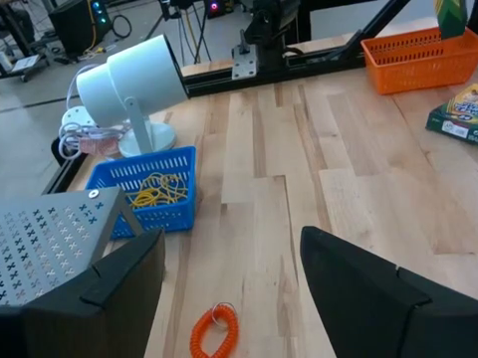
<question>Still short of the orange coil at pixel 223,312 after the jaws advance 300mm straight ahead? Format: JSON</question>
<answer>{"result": false}</answer>
